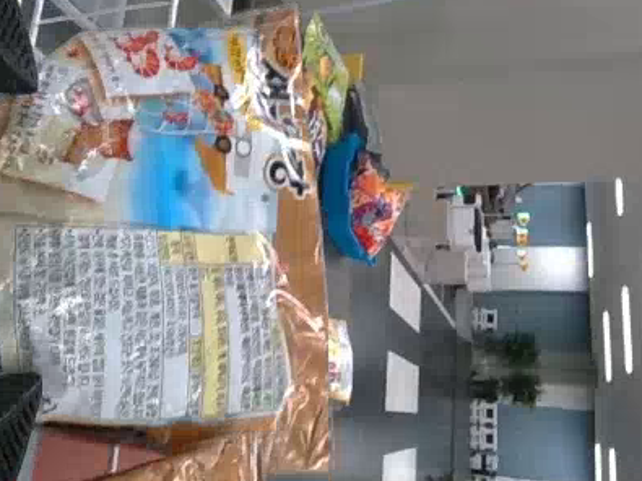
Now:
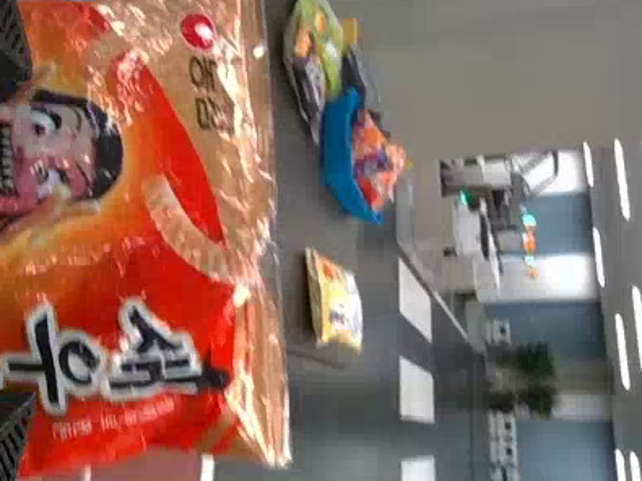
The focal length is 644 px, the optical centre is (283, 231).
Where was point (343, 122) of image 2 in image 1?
[343, 171]
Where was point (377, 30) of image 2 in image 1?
[383, 66]
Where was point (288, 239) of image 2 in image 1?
hidden
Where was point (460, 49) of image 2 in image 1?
[467, 90]
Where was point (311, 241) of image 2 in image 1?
hidden
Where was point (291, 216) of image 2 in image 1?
hidden
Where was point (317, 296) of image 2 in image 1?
hidden
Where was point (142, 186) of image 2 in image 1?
out of view
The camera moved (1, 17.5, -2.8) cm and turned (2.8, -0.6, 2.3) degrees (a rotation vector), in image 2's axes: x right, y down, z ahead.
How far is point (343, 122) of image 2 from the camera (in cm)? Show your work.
Match in image 1: (343, 171)
Lens distortion: small
Corrected for the turn = (343, 171) rotated by (-2.8, 0.6, -2.3) degrees = (348, 200)
Parallax in y = 200 - 122 = 78 px
Pixels from centre = 200 - 231 = -31 px
Depth = (focal length * move down - pixels from centre * move ahead) / parallax = (644 * 17.5 - (-31) * (-2.8)) / 78 = (11270 - 86.8) / 78 = 11183.2 / 78 = 143.4 cm
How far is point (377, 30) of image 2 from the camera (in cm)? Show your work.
Match in image 1: (383, 66)
Lens distortion: small
Corrected for the turn = (383, 66) rotated by (-2.8, 0.6, -2.3) degrees = (383, 95)
Parallax in y = 95 - 30 = 65 px
Pixels from centre = 95 - 231 = -136 px
Depth = (focal length * move down - pixels from centre * move ahead) / parallax = (644 * 17.5 - (-136) * (-2.8)) / 65 = (11270 - 380.8) / 65 = 10889.2 / 65 = 167.5 cm
